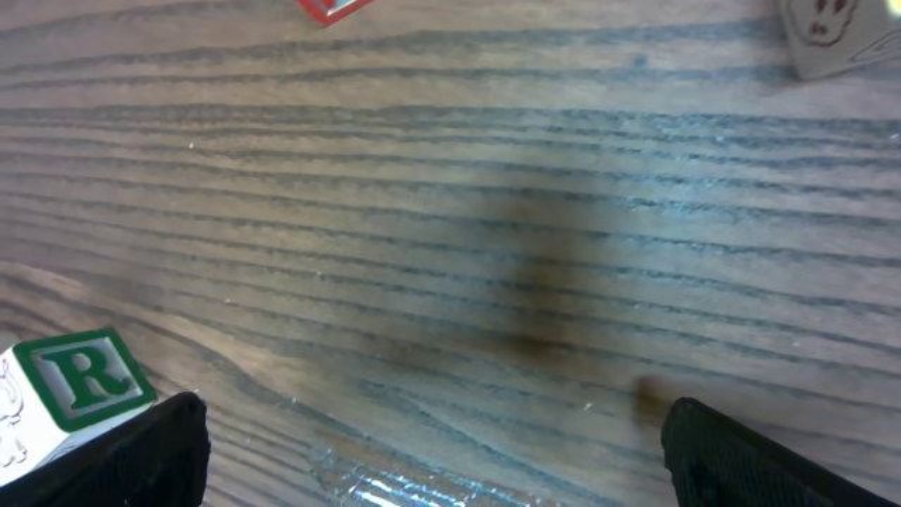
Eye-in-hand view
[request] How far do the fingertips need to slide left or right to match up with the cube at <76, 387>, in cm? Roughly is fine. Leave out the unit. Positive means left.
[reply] 10
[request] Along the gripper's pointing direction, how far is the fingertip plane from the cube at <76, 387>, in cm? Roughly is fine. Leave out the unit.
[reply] 3
